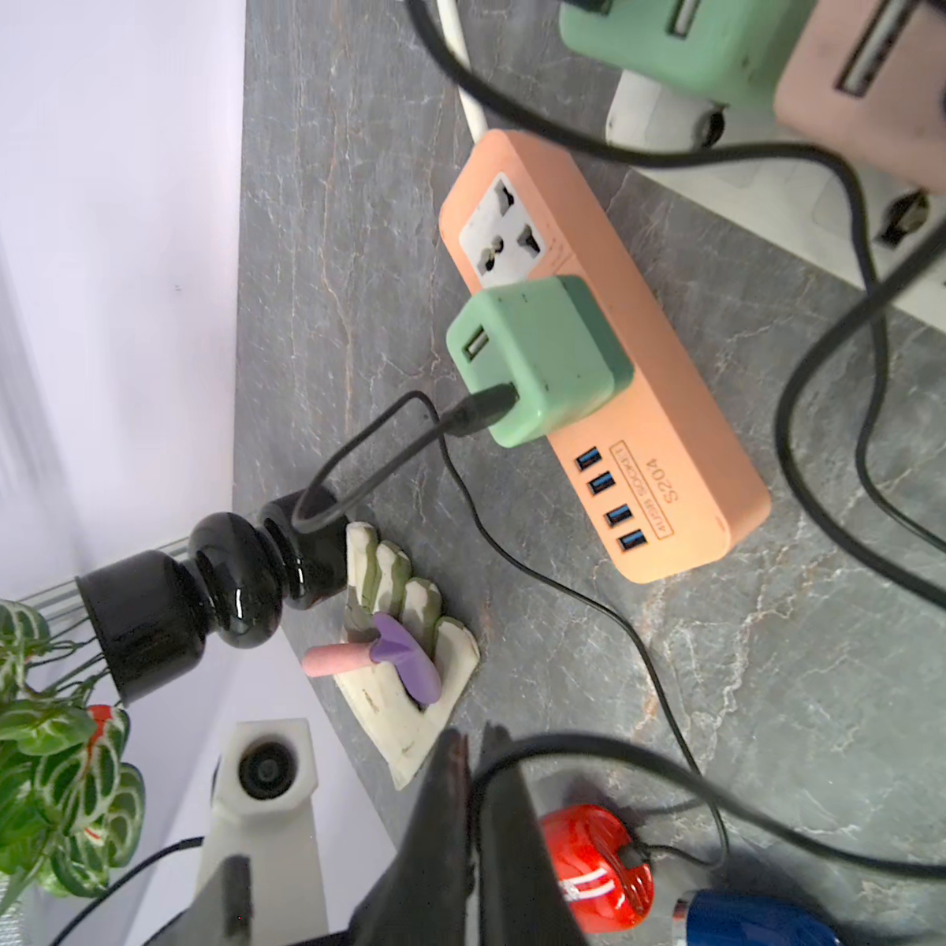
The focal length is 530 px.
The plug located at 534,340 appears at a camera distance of 15 centimeters.
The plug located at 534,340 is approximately 5 centimeters in width.
